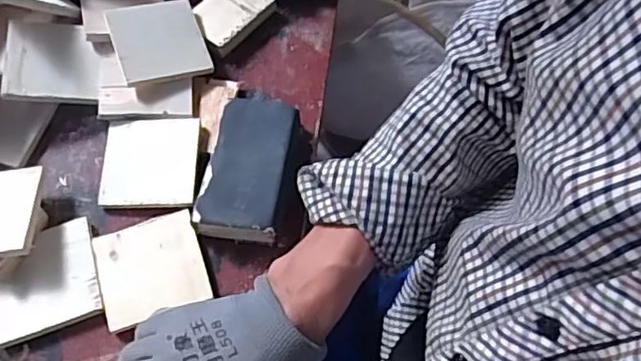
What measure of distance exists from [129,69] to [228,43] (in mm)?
110

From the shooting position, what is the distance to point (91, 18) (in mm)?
623

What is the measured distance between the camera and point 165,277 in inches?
20.78

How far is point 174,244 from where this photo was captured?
1.777 feet

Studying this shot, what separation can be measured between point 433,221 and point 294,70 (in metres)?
0.284

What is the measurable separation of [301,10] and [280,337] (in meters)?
0.410

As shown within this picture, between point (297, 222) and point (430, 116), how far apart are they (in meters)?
0.182

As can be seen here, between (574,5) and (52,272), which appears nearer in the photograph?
(574,5)

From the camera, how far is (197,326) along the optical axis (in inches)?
16.14

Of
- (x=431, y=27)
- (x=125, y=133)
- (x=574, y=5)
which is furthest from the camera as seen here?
(x=431, y=27)

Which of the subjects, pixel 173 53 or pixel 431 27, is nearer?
pixel 173 53

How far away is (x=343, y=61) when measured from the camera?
0.702m

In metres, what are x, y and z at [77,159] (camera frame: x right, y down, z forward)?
(-0.240, -0.021, 0.596)

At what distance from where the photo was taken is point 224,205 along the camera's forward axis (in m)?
0.534

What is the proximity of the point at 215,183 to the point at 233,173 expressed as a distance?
0.058ft

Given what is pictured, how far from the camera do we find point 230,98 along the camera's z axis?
617 mm

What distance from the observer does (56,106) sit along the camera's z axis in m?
0.600

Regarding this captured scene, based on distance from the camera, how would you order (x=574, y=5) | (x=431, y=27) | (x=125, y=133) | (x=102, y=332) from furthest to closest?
(x=431, y=27), (x=125, y=133), (x=102, y=332), (x=574, y=5)

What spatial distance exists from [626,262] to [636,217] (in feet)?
0.091

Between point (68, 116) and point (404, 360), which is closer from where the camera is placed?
point (404, 360)

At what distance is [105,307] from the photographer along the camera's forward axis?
516 mm

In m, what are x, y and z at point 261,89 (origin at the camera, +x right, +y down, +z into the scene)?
(-0.062, -0.096, 0.634)

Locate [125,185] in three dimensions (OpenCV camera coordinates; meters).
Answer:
(-0.184, 0.004, 0.568)
